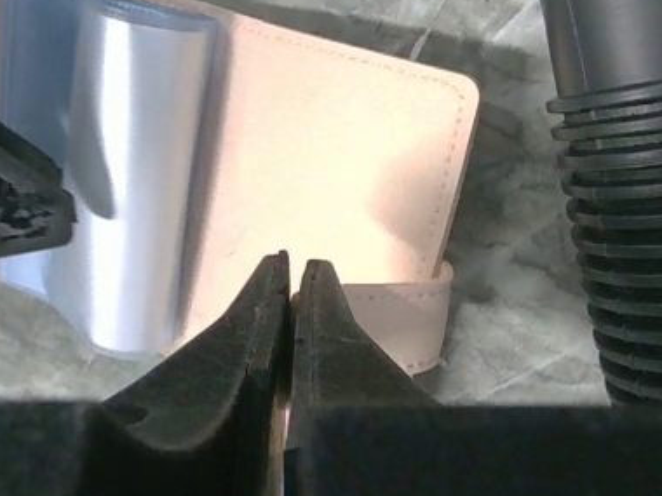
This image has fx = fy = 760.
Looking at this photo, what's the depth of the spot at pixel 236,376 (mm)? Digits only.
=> 88
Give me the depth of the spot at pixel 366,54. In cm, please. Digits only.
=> 17.4
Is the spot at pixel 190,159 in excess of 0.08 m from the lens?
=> yes
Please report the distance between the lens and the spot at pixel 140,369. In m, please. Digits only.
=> 0.241
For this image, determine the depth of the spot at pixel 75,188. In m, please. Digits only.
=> 0.198
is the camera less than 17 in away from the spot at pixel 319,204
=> yes
